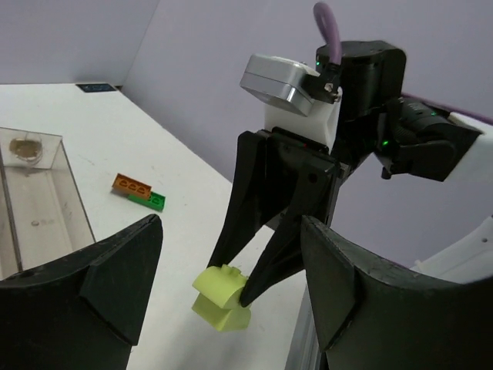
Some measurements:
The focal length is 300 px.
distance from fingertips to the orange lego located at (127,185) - 42.3 centimetres
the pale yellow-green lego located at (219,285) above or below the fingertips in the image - below
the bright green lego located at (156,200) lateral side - left
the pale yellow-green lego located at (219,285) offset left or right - left by 1.0 centimetres
